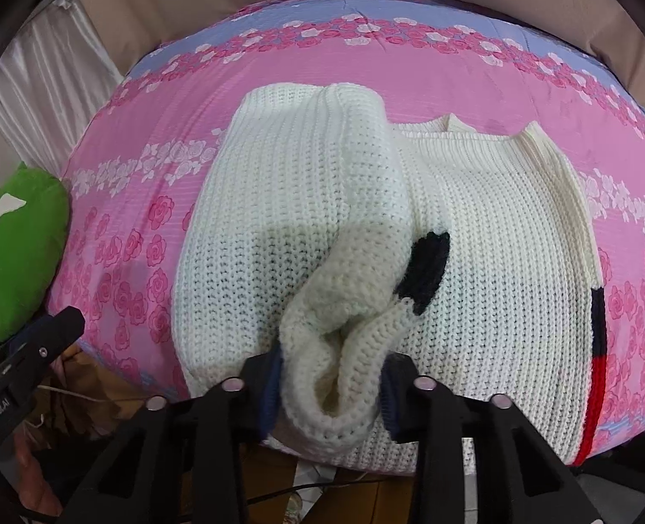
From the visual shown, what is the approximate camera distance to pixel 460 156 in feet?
0.576

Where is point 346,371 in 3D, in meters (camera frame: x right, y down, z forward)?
(0.009, 0.041, 0.094)

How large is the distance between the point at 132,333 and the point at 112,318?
0.042 m

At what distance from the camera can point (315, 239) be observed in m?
0.126

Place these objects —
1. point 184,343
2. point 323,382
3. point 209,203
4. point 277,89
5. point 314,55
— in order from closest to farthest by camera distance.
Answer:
point 323,382 < point 184,343 < point 209,203 < point 277,89 < point 314,55

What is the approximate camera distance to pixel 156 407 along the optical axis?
0.204 feet

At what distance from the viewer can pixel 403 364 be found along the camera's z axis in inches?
3.51

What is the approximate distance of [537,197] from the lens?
143mm

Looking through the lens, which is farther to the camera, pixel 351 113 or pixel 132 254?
pixel 132 254

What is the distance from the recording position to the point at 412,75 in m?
0.235

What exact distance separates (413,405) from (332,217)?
0.091m

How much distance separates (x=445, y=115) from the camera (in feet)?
0.643

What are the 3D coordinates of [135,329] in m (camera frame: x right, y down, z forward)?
(-0.182, 0.064, 0.204)

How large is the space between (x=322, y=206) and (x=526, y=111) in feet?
0.941

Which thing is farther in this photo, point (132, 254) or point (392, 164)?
point (132, 254)

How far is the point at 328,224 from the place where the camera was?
0.417 ft

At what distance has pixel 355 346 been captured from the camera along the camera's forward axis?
3.85 inches

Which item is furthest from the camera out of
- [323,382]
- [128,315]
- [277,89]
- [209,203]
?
[128,315]

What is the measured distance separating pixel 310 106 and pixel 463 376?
7.57 inches

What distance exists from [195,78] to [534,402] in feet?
1.805

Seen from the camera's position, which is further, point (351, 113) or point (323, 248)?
point (351, 113)

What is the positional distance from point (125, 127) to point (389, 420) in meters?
0.534

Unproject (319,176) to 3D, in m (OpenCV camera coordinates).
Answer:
(-0.002, -0.045, 0.135)
